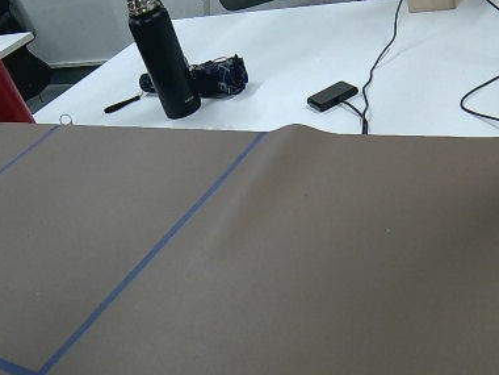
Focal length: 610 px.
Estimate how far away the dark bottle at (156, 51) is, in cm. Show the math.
Real size ≈ 6.6 cm
Opposite edges: (142, 57), (177, 43)
Size in pixels = √((177 − 142)² + (57 − 43)²) = 38 px
Depth = focal length × real size ÷ size in pixels = 610 × 6.6 ÷ 38 = 105.9 cm
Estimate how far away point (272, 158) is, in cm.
69.6
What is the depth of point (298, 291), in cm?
51.6
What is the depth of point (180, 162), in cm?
75.4
